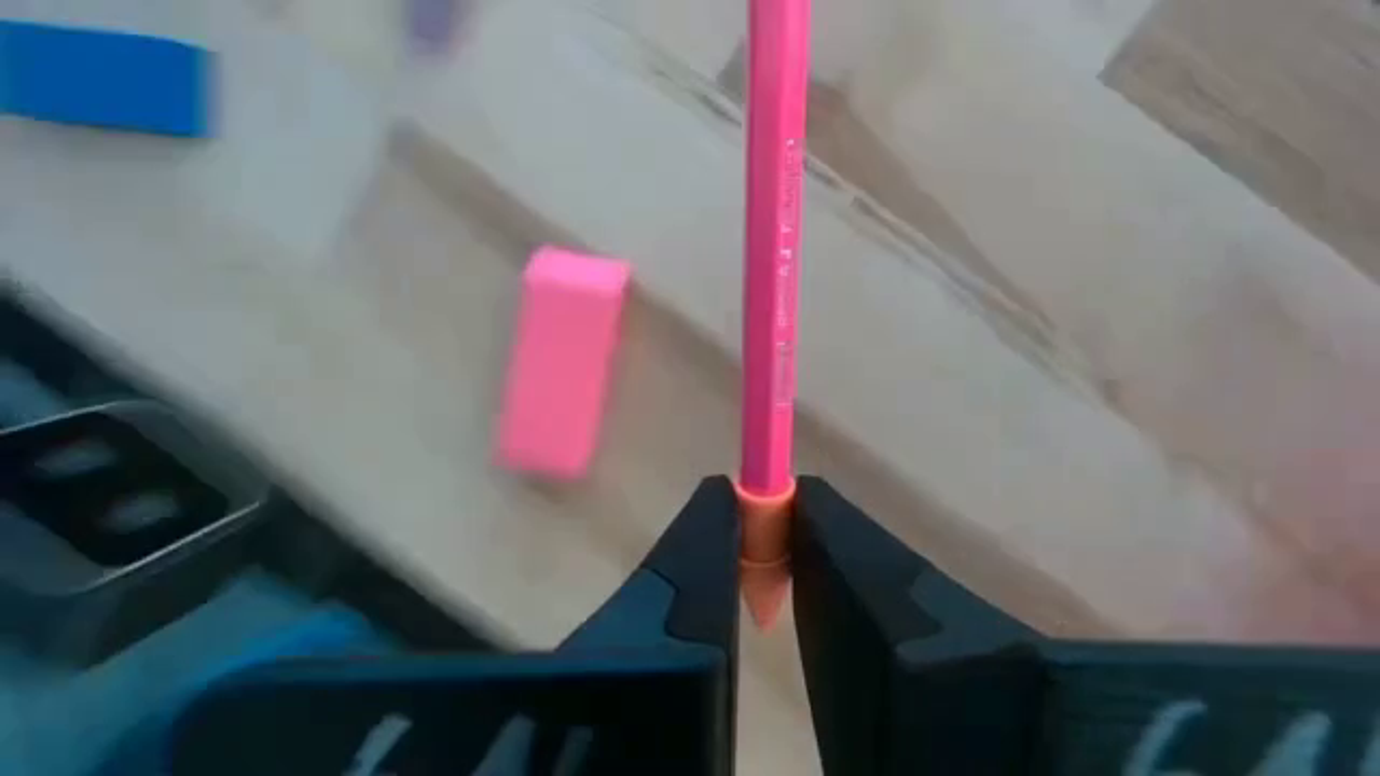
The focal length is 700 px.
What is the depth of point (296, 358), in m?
0.17
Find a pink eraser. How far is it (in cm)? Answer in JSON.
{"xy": [572, 283], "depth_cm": 15.2}
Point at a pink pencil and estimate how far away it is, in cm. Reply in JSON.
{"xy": [783, 63], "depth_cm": 8.5}
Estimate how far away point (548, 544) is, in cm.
17.1
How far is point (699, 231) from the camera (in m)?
0.15
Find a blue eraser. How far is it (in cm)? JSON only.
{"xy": [83, 76], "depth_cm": 16.0}
